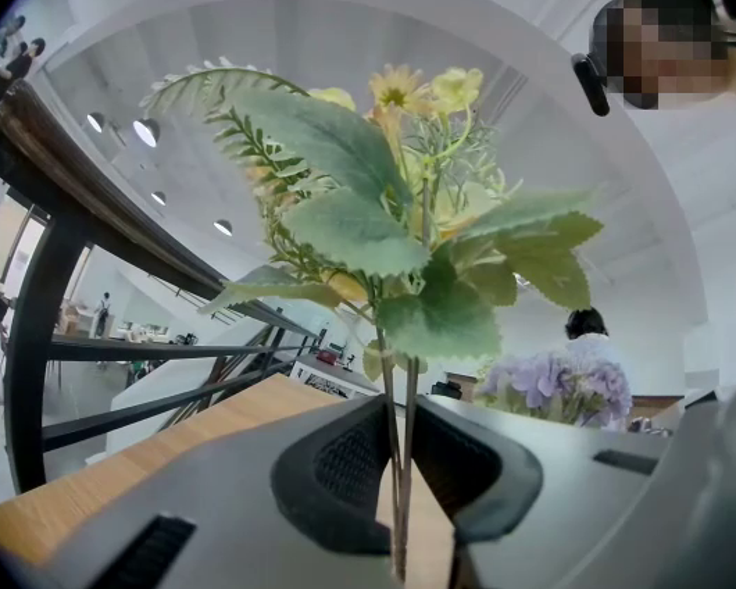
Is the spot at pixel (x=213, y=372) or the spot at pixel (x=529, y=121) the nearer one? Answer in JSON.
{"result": "spot at pixel (x=529, y=121)"}

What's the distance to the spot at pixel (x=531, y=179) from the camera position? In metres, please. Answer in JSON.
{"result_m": 1.75}

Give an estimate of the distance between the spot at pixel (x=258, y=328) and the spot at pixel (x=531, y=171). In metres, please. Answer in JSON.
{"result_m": 5.08}

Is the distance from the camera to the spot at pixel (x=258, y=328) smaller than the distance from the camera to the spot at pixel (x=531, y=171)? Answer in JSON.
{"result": false}

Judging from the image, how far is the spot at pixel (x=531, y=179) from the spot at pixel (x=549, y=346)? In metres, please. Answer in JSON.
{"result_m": 2.66}

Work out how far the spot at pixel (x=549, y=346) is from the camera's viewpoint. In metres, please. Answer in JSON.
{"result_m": 2.69}

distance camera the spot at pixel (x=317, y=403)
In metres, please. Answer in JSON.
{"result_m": 0.73}

